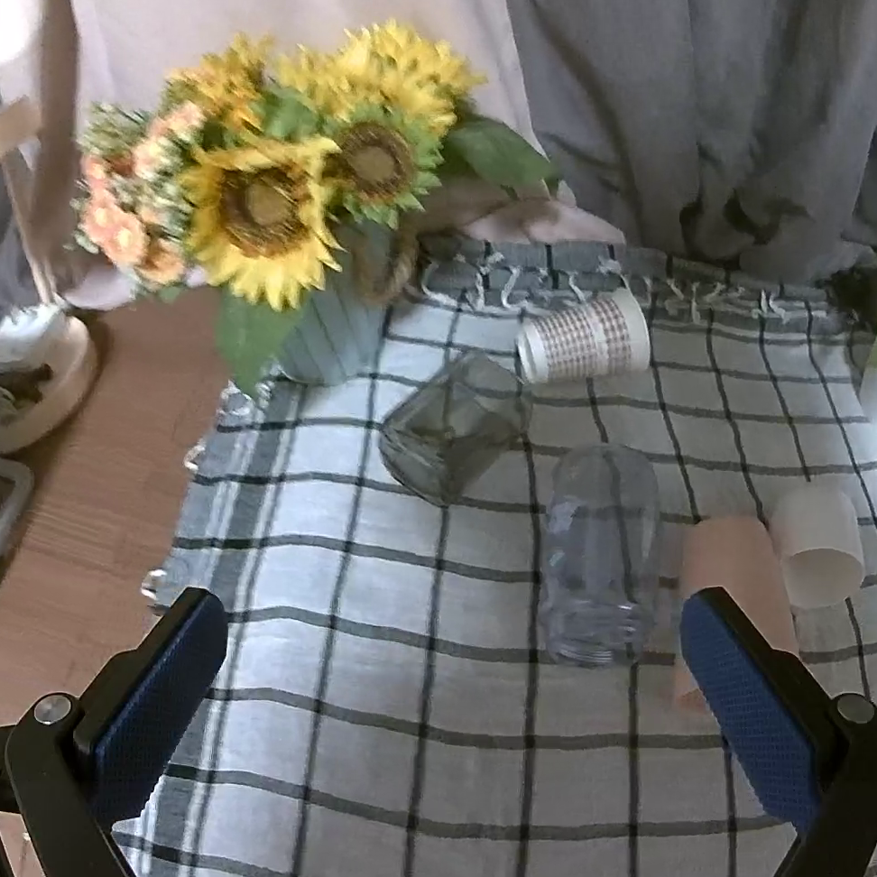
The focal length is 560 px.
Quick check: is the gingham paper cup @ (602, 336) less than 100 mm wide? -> Yes
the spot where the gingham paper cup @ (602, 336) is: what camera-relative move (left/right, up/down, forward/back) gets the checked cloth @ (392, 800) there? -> 147 mm right, then 270 mm up, then 162 mm forward
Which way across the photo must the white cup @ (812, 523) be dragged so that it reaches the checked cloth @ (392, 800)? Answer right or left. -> Left
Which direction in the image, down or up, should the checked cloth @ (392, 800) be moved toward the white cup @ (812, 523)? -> Up
